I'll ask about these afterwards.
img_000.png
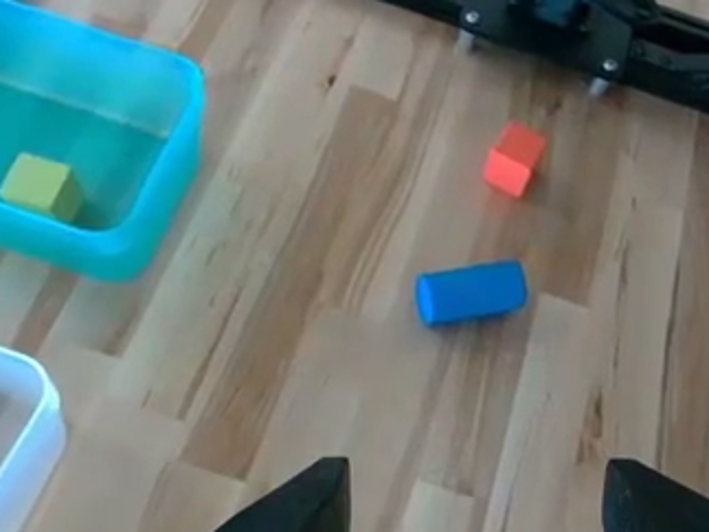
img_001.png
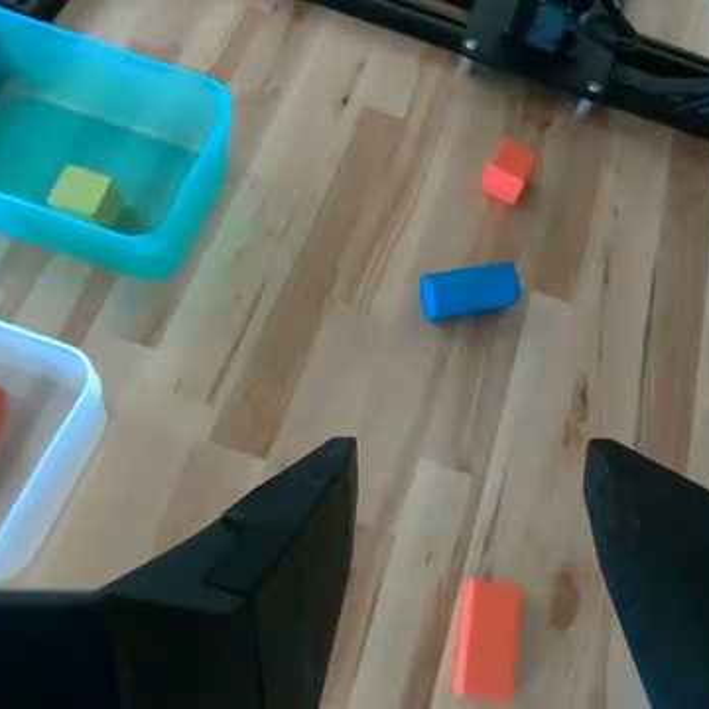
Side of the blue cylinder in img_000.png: right.
